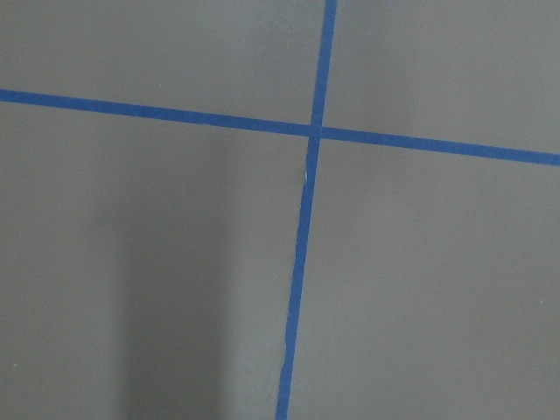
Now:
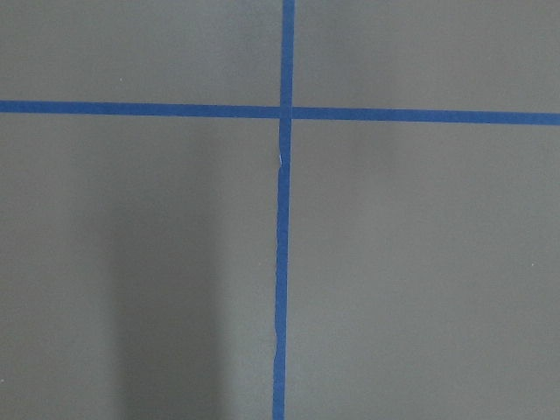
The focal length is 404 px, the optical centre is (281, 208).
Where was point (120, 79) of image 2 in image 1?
[158, 84]
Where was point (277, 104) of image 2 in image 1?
[308, 123]
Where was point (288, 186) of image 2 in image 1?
[310, 203]
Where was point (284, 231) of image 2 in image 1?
[303, 246]
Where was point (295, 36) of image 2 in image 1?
[331, 59]
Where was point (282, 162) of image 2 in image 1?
[307, 179]
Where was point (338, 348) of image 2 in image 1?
[344, 364]
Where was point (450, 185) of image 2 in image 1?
[467, 216]
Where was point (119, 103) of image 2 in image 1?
[155, 107]
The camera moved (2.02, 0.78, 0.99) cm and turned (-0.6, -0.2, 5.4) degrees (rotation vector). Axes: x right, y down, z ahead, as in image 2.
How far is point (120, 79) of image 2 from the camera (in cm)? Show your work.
Same point in image 1: (158, 84)
Lens distortion: small
With the camera's turn undone = (158, 84) rotated by (0.6, 0.2, -5.4) degrees = (148, 92)
Shift in x = 148 - 120 = 28 px
Pixels from centre = 148 - 281 = -133 px
Depth = (focal length * move right - pixels from centre * move ahead) / shift = (404 * 2.02 - (-133) * 0.99) / 28 = (816.08 - (-131.67)) / 28 = 947.75 / 28 = 33.8 cm
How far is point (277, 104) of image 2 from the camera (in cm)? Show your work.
Same point in image 1: (308, 123)
Lens distortion: small
With the camera's turn undone = (308, 123) rotated by (0.6, 0.2, -5.4) degrees = (301, 116)
Shift in x = 301 - 277 = 24 px
Pixels from centre = 301 - 281 = 20 px
Depth = (focal length * move right - pixels from centre * move ahead) / shift = (404 * 2.02 - 20 * 0.99) / 24 = (816.08 - 19.8) / 24 = 796.28 / 24 = 33.2 cm
